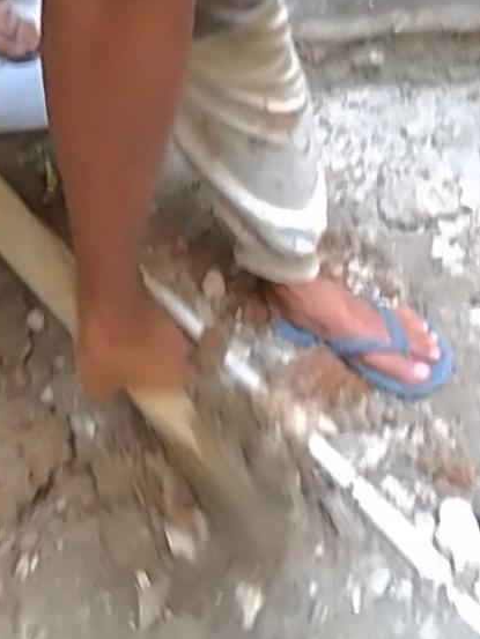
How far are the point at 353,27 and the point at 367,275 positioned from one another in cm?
38.1

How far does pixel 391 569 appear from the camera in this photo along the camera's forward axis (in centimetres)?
69.0

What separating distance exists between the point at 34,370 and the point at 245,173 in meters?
0.344

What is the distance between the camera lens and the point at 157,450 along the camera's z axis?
70.9cm

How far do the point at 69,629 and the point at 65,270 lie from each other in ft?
1.230

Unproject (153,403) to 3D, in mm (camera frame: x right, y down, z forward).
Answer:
(-76, 72, 579)

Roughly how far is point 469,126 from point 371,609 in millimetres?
779

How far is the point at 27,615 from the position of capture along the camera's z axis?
66.9 centimetres

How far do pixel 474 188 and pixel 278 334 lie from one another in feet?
1.223

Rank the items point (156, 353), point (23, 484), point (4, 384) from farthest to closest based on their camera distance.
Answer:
1. point (4, 384)
2. point (23, 484)
3. point (156, 353)

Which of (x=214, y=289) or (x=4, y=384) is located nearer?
(x=4, y=384)

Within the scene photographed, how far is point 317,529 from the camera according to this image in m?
0.738

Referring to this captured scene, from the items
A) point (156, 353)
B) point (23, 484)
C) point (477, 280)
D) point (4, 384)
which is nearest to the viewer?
point (156, 353)

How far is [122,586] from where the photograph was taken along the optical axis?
2.207 ft

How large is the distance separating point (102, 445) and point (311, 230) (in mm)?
334

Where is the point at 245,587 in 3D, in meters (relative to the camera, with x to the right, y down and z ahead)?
(0.005, 0.274, 0.706)

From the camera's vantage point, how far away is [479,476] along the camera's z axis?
2.516 feet

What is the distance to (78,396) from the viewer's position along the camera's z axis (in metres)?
0.754

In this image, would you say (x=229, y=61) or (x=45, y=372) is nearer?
(x=229, y=61)

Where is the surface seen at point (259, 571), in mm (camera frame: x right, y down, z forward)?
(20, 262, 719)

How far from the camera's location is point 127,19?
309 millimetres

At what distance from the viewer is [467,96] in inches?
45.33

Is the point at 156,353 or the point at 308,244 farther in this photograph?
the point at 308,244
